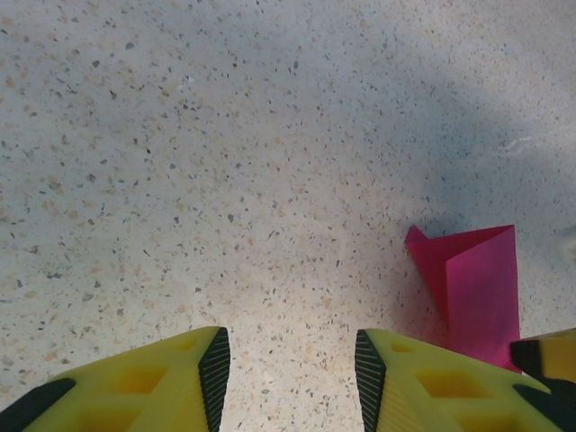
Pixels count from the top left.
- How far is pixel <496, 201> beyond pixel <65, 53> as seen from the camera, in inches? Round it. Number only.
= 6
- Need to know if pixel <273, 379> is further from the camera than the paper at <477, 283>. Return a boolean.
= false
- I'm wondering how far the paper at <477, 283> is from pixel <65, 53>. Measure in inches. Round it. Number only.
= 10
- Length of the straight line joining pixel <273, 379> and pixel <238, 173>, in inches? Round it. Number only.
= 4
